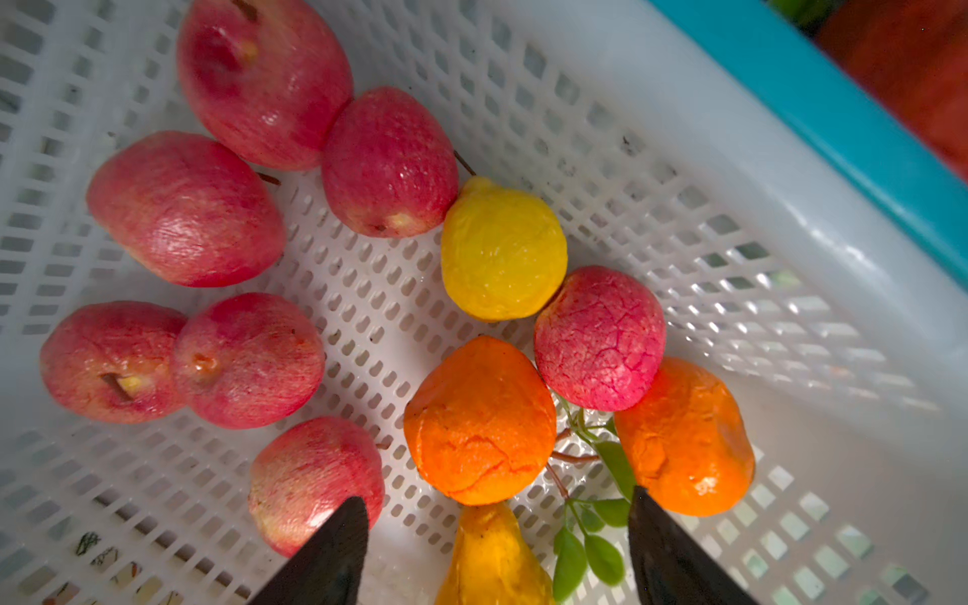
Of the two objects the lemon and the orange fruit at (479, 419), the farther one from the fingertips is the lemon.
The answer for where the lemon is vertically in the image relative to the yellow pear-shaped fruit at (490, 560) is up.
